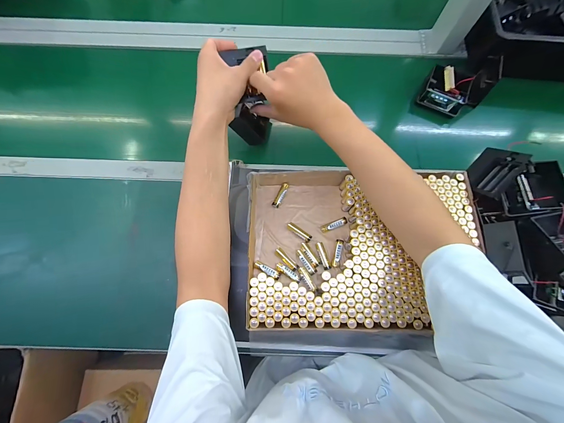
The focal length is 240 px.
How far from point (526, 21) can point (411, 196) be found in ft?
2.17

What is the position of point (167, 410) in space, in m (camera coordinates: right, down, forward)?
(-0.111, 0.194, 0.237)

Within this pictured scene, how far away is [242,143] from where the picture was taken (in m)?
0.51

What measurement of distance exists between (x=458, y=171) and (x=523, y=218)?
0.12 meters

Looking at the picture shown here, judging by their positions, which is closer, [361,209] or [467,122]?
[361,209]

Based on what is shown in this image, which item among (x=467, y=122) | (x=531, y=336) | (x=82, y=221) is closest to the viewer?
(x=531, y=336)

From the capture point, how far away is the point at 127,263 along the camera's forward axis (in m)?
0.44

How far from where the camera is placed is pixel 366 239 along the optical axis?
1.304 ft

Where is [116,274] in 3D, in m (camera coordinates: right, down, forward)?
(-0.297, 0.113, 0.436)

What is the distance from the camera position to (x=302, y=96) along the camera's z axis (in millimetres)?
332

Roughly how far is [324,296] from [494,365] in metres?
0.20

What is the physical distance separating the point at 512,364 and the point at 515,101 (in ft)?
3.87

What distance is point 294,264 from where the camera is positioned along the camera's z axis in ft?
1.38

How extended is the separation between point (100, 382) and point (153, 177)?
1.436 feet

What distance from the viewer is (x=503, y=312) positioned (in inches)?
9.10

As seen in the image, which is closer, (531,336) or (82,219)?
(531,336)

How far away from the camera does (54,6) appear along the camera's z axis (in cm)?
81.9

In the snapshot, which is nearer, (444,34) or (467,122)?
(444,34)

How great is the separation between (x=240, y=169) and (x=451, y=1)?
0.59 meters

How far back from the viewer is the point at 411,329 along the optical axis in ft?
1.17

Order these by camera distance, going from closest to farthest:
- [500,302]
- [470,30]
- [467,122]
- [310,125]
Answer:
[500,302]
[310,125]
[470,30]
[467,122]

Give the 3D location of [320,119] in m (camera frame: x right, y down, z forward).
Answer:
(0.056, -0.134, 0.354)

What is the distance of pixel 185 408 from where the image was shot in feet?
0.78
